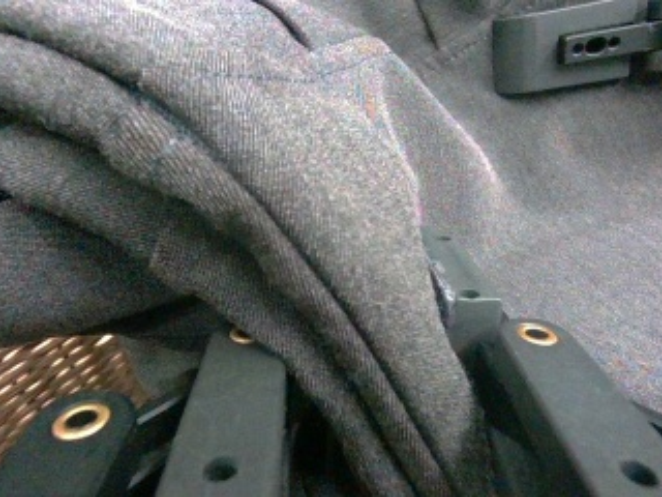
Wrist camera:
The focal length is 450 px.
<question>Say the depth of the point at (406,243).
A: 1.0cm
B: 1.9cm
C: 3.8cm
D: 7.4cm</question>
<answer>D</answer>
<question>Straight-line distance, the point at (19,295) to the point at (214,394)?
A: 9.8cm
B: 5.9cm
C: 3.5cm</question>
<answer>C</answer>
<question>The point at (464,377) — depth?
A: 2.5cm
B: 12.0cm
C: 4.2cm
D: 7.1cm</question>
<answer>D</answer>
<question>How far off is the point at (214,394) from whoever took this picture?
A: 6.1cm
B: 12.4cm
C: 3.0cm
D: 25.3cm</question>
<answer>A</answer>
<question>Camera distance of the point at (540,156)?
A: 15.3cm
B: 26.7cm</question>
<answer>A</answer>
<question>what is distance of the point at (332,228) to the camera
A: 6.5cm
B: 10.5cm
C: 17.3cm
D: 28.2cm</question>
<answer>A</answer>
<question>Less than 4cm between the lens and the point at (15,63)?
A: Yes
B: No</question>
<answer>B</answer>
<question>Along the viewing direction, how far away is the point at (19,295)?
A: 6.8cm
B: 3.2cm</question>
<answer>A</answer>
